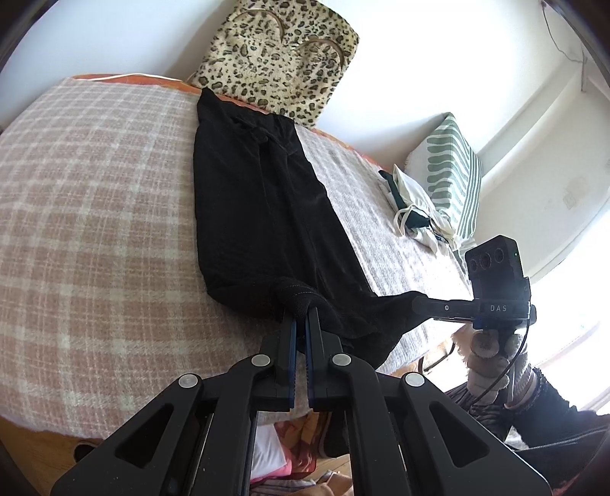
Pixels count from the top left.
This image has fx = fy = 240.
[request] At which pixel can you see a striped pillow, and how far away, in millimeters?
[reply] (450, 168), 765 millimetres
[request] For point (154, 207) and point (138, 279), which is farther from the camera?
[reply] point (154, 207)
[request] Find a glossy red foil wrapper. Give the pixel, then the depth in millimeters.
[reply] Not in frame.
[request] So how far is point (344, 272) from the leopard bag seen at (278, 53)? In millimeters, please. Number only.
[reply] 550
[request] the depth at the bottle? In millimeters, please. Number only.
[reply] Not visible.
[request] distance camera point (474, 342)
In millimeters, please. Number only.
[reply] 183
